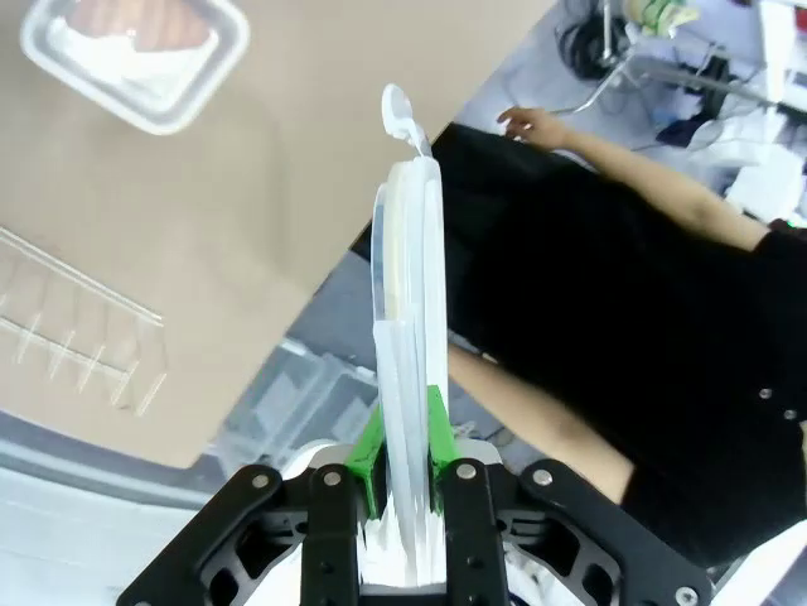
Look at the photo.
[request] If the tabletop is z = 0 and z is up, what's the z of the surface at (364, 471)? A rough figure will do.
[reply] 421 millimetres
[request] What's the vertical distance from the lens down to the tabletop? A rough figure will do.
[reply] 483 millimetres
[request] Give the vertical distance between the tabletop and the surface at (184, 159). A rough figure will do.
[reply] 0 millimetres
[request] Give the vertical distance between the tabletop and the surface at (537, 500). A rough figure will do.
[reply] 454 millimetres
